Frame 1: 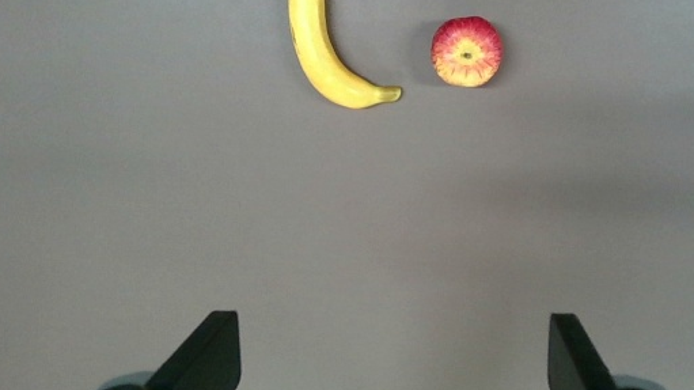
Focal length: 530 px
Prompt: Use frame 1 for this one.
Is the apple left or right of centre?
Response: Right

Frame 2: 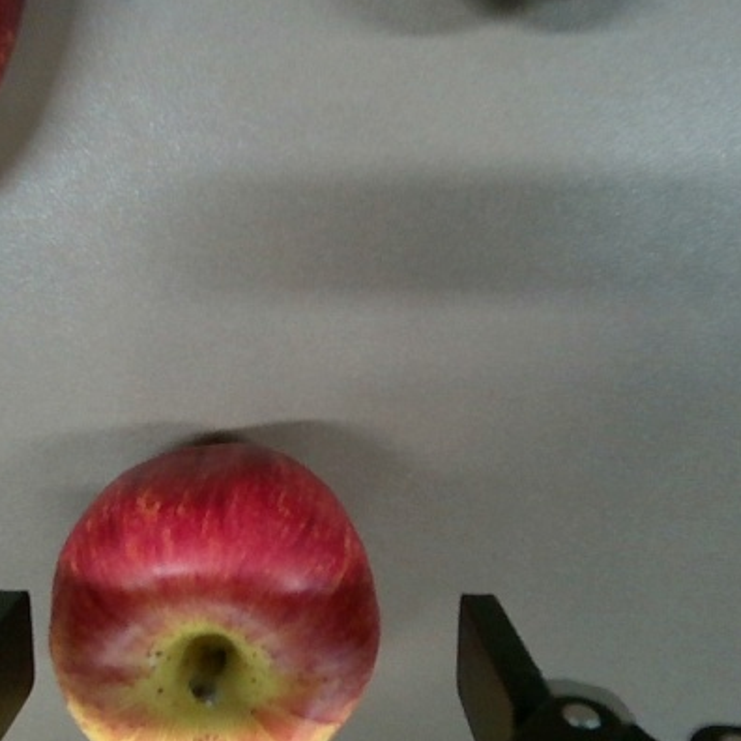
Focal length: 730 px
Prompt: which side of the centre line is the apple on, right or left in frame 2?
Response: Left

